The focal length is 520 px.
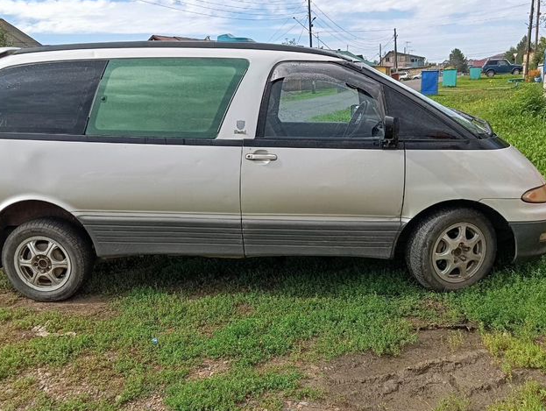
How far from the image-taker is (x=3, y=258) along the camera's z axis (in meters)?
4.06

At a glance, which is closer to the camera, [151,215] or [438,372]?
[438,372]

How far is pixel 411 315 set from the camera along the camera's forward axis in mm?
3677

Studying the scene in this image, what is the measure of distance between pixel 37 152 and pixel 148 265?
4.75ft

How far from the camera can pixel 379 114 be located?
12.7ft

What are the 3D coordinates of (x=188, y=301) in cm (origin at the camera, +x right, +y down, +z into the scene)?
(-65, 73, 398)

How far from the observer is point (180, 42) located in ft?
13.3

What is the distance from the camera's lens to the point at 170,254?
4.03m

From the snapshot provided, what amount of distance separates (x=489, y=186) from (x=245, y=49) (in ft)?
6.79

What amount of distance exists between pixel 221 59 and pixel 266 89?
43cm

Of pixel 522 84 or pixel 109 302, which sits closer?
pixel 109 302

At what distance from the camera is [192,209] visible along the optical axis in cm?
387

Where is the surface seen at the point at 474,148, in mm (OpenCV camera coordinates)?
(1464, -414, 3791)

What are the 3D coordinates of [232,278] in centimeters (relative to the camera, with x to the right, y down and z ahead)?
(-34, 62, 438)

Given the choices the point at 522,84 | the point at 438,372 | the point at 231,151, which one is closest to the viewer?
the point at 438,372

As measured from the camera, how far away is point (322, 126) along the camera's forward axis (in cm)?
400

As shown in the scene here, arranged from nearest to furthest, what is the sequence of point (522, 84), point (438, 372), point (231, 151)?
point (438, 372) < point (231, 151) < point (522, 84)

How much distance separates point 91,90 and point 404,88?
2361 millimetres

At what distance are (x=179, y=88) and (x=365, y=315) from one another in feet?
7.03

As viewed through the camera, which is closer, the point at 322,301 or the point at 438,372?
the point at 438,372

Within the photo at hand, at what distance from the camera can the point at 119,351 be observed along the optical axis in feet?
10.8

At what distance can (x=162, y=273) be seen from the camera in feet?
14.8

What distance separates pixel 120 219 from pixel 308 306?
156cm
